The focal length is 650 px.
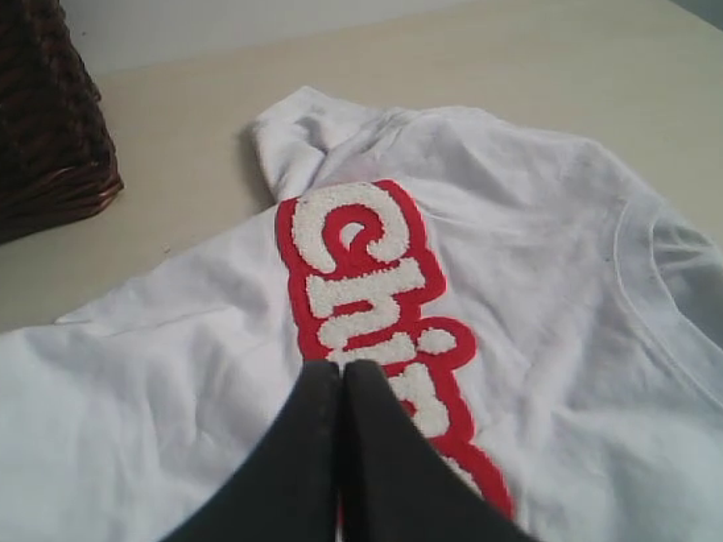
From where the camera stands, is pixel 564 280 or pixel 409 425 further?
pixel 564 280

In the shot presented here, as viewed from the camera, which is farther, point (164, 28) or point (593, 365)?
point (164, 28)

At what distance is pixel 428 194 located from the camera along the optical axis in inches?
16.66

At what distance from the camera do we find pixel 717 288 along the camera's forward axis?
0.344m

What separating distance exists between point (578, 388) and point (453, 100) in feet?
0.947

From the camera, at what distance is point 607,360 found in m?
0.323

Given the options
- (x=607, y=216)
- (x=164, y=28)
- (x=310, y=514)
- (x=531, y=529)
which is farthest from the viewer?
(x=164, y=28)

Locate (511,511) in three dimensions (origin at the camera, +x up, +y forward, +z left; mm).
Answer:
(-96, 273, -60)

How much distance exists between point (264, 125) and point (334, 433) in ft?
1.500

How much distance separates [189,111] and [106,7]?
13.9 cm

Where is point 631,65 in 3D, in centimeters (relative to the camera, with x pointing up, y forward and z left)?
(17.1, 54.3, -22.4)

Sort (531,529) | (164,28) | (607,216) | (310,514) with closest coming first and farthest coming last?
(310,514) → (531,529) → (607,216) → (164,28)

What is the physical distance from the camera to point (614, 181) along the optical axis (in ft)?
1.363

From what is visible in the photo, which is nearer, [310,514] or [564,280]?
[310,514]

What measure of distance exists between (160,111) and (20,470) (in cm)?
34.4

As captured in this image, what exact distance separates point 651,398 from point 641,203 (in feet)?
0.450

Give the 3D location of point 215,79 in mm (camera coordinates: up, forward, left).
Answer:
(179, 595, 136)

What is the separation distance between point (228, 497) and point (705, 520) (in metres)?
0.253

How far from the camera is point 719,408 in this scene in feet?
0.987

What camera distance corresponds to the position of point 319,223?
407 mm

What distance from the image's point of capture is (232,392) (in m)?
0.325

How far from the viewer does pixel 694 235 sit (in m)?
0.371

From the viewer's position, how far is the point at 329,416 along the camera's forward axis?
0.096 meters
